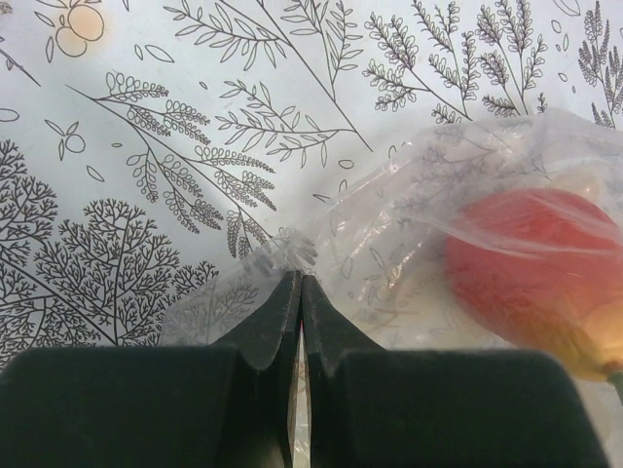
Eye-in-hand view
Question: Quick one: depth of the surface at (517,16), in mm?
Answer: 158 millimetres

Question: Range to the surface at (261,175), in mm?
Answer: 141 millimetres

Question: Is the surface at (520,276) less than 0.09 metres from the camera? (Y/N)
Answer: N

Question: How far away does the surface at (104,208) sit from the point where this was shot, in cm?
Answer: 12.8 centimetres

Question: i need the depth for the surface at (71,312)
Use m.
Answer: 0.131 metres

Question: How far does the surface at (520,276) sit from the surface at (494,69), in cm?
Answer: 9.0 centimetres

